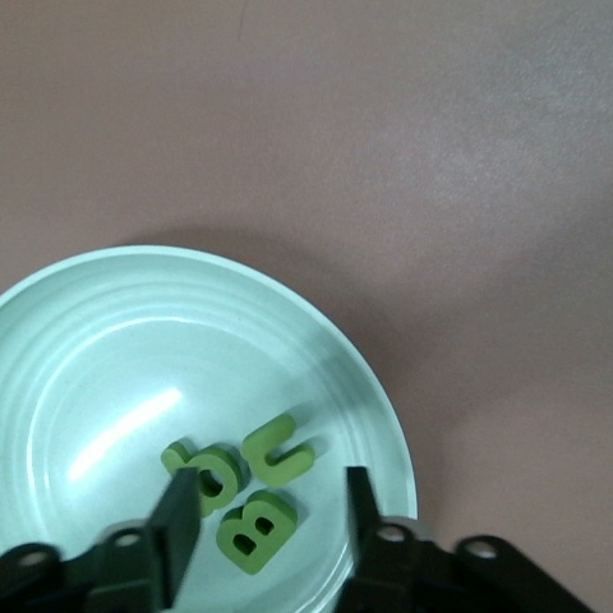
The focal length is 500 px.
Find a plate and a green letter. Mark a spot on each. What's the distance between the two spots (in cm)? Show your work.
Plate: pixel (120, 354), depth ≈ 20.7 cm
Green letter: pixel (257, 529), depth ≈ 20.0 cm
Offset in the image plane ≈ 9.1 cm
Depth offset = 20.7 - 20.0 = 0.7 cm
Straight-line distance = √(offset in the image plane² + depth offset²) = √(9.1² + 0.7²) = 9.1 cm
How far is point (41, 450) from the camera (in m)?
0.216
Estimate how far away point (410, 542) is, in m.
0.111
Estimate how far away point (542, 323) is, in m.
0.191
